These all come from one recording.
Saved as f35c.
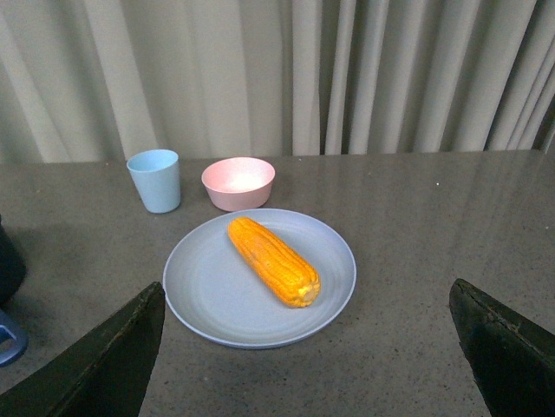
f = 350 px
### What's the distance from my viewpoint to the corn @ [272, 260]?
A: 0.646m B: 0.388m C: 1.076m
B

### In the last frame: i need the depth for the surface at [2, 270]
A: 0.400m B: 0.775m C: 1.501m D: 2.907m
A

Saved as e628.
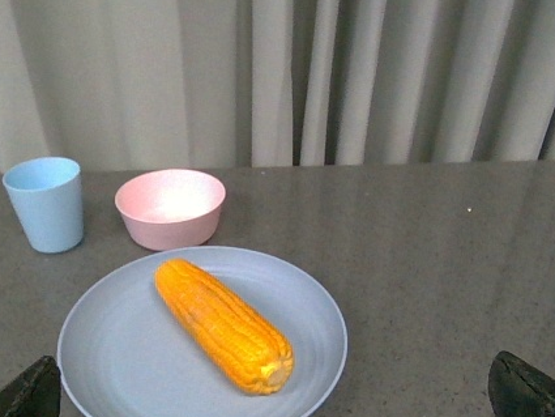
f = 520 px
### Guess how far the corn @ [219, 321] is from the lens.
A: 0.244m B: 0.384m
B

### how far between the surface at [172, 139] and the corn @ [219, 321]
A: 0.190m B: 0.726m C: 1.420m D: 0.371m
D

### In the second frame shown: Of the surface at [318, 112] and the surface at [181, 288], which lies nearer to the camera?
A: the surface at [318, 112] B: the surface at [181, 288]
B

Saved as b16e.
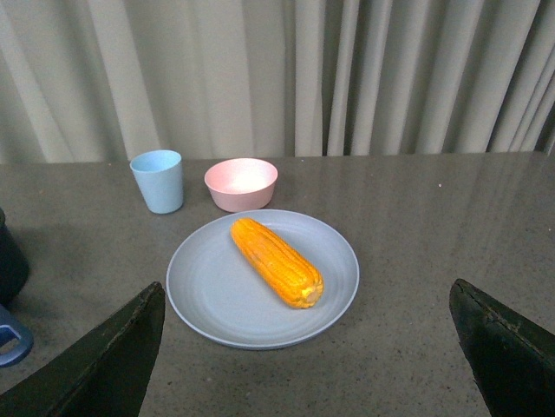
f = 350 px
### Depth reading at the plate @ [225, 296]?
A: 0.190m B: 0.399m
B

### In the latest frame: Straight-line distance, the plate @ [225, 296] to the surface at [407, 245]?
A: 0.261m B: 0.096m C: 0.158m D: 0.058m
A

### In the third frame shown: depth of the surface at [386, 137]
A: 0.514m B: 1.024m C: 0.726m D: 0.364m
C

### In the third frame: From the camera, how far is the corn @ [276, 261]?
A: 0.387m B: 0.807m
A

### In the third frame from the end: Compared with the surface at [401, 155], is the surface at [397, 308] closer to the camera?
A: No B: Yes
B

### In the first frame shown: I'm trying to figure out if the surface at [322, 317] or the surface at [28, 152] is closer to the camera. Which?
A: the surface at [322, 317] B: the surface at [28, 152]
A

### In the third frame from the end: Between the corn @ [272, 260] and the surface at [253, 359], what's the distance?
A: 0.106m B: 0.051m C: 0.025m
A

